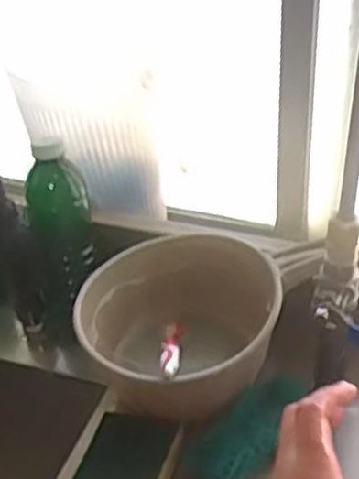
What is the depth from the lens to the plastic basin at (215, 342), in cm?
63.7
